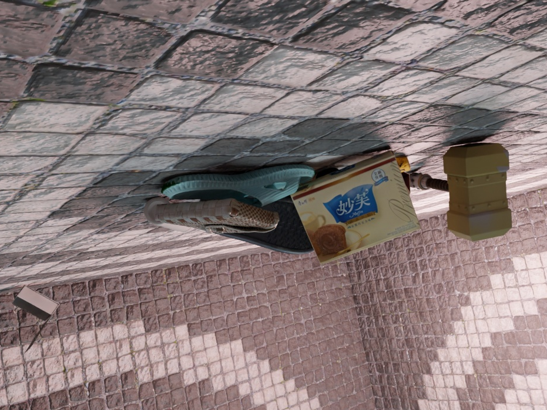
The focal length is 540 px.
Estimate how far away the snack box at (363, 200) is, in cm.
101.8
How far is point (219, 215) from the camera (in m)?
0.895
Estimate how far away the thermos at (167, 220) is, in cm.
110.6
